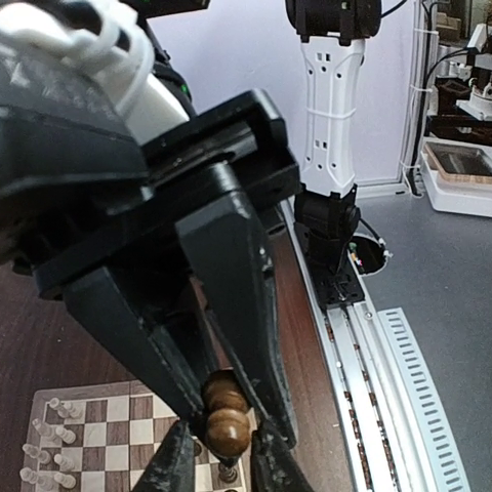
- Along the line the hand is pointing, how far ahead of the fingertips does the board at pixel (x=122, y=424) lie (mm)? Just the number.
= 181
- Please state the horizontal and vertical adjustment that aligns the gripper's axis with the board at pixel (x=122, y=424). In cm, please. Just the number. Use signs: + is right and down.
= [-11.6, 24.0]
